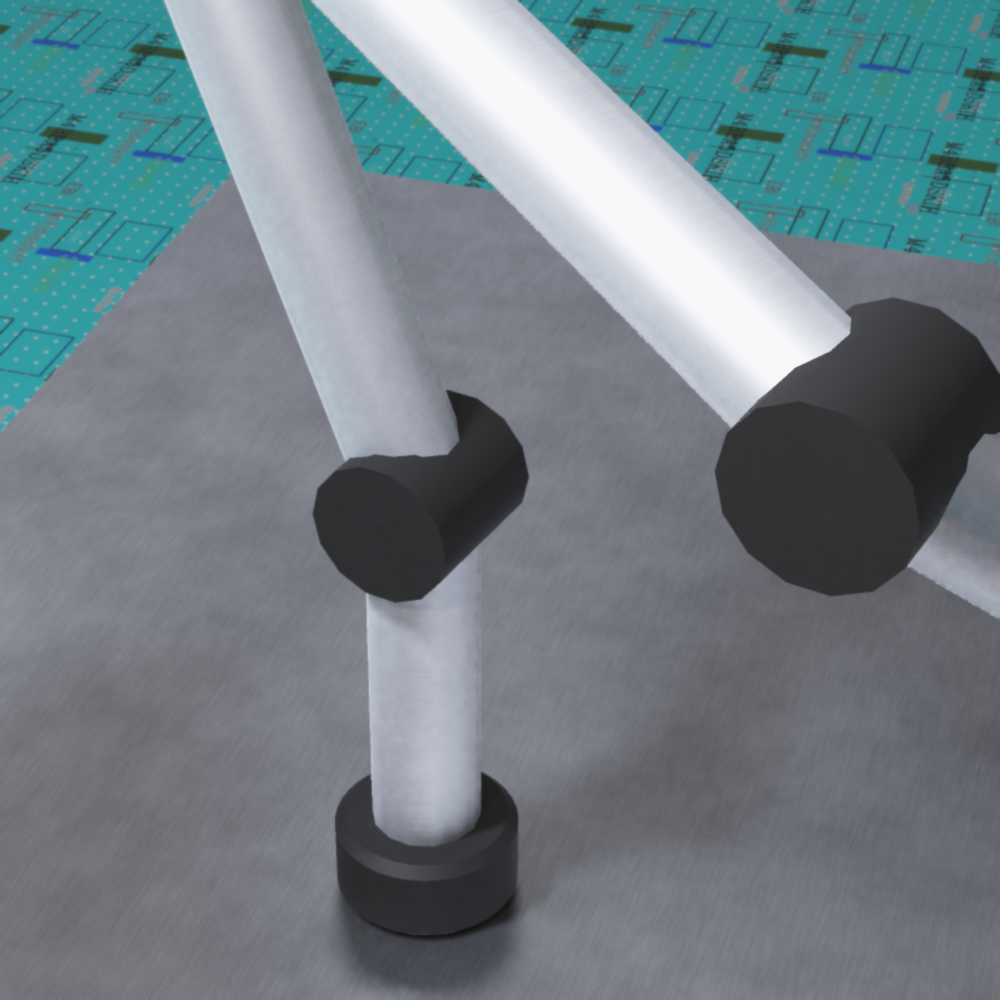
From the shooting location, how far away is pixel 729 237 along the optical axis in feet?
2.188

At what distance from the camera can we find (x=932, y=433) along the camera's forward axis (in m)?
0.628

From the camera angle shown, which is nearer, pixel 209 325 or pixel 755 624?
pixel 755 624

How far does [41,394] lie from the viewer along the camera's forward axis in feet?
4.331

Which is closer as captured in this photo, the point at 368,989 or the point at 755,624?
the point at 368,989

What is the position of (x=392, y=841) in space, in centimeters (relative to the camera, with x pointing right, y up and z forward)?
(-4.0, -12.8, 98.6)

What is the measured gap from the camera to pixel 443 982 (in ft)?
3.193

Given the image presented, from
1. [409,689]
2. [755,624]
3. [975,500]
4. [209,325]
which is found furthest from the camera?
[209,325]

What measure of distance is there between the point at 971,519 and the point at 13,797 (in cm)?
53.2

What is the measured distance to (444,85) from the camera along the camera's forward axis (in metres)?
0.712

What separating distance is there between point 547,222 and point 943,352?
11.4 cm

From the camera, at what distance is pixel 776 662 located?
44.77 inches

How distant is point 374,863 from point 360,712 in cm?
13.7

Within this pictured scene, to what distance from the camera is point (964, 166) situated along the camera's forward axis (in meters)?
3.261

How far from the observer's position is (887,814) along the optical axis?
1.054m

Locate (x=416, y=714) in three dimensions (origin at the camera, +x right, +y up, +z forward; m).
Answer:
(-0.030, -0.078, 0.949)

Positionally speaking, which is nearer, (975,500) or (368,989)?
(975,500)

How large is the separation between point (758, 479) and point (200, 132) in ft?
9.089

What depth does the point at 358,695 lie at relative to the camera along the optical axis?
1.117 meters

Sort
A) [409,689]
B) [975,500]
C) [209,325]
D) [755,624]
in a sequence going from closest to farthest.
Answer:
1. [975,500]
2. [409,689]
3. [755,624]
4. [209,325]

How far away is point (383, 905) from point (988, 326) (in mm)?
554

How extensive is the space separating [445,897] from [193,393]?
16.52 inches

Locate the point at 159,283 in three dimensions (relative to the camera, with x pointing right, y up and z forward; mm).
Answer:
(-184, 117, 1416)
